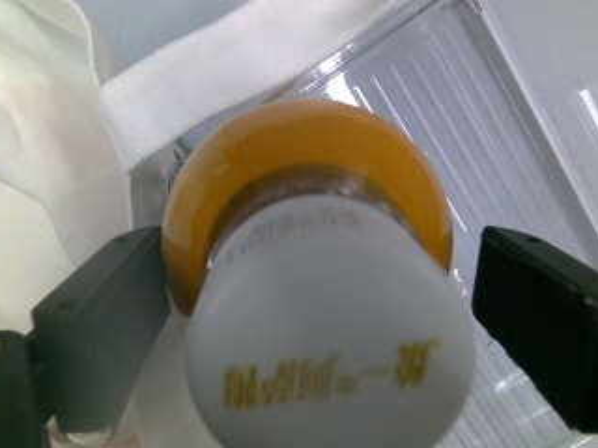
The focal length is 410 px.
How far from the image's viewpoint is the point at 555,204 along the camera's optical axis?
217 millimetres

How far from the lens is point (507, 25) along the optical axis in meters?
0.197

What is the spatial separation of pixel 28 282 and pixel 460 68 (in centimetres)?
24.9

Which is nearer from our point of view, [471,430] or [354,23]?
[354,23]

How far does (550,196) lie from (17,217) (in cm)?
27.8

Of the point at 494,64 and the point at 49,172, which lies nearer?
the point at 49,172

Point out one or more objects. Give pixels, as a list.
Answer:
- white cap [329,372]
- clear plastic tray [544,140]

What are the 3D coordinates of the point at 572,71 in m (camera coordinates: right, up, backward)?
(0.135, 0.075, -0.203)

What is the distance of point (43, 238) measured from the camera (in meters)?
0.208

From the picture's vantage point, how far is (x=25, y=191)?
13.3 cm

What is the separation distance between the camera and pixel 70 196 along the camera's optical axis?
0.438ft

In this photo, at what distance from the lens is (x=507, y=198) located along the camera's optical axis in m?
0.215

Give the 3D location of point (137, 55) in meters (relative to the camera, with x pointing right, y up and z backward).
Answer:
(-0.078, 0.082, -0.193)

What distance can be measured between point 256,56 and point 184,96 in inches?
0.90

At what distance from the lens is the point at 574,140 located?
0.690 feet

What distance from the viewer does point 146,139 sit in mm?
113

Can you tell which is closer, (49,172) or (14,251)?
(49,172)

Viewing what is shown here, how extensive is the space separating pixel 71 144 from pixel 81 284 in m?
0.086
